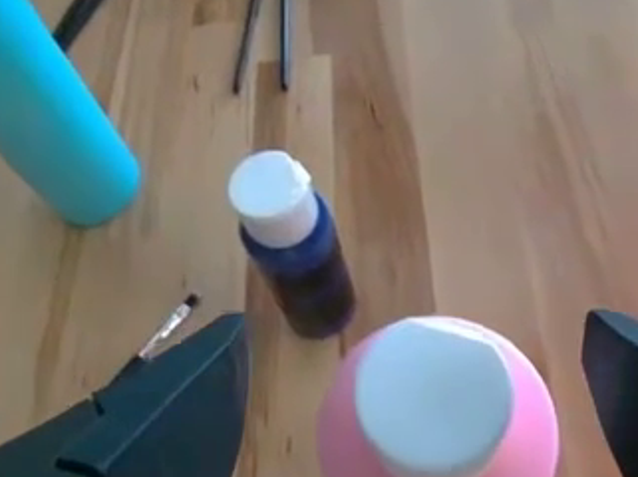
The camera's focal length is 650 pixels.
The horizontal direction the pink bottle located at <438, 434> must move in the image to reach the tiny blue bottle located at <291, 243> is left.
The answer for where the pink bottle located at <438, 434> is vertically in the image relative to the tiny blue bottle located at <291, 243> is down.
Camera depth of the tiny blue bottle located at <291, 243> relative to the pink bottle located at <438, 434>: farther.
